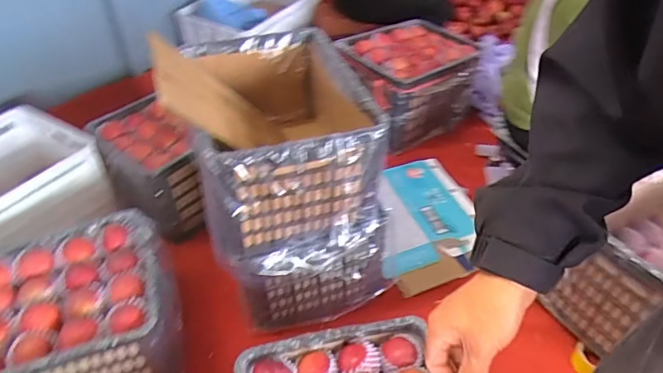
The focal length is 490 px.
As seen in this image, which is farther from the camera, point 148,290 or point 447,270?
point 447,270

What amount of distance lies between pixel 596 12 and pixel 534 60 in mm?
979

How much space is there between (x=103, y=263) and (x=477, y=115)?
5.159ft

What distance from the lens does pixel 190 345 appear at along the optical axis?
1.31 metres

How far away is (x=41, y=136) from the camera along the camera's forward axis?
1466mm

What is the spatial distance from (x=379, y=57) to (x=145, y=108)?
86.0 centimetres

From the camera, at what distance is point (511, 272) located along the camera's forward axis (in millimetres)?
410

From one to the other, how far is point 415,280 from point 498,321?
1.03 metres

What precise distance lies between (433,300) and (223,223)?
26.36 inches

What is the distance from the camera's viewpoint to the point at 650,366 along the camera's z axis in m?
0.52

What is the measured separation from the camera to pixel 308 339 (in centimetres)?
97.7

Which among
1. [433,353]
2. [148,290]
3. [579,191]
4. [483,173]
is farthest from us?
[483,173]

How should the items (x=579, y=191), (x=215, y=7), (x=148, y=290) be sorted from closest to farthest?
(x=579, y=191) → (x=148, y=290) → (x=215, y=7)

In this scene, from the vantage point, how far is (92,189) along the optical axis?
4.816 ft

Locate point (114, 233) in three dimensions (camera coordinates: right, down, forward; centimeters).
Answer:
(-53.5, 11.6, 121.2)

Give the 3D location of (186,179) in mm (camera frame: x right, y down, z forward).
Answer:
(-424, -21, 1431)

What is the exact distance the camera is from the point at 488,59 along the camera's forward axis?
7.207ft

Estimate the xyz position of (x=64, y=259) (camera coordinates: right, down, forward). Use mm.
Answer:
(-627, 172, 1151)

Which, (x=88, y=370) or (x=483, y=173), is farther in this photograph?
(x=483, y=173)

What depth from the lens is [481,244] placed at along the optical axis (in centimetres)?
42.5

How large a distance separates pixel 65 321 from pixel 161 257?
0.784 feet

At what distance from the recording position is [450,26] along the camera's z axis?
2676 mm

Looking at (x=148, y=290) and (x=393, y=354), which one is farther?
(x=148, y=290)
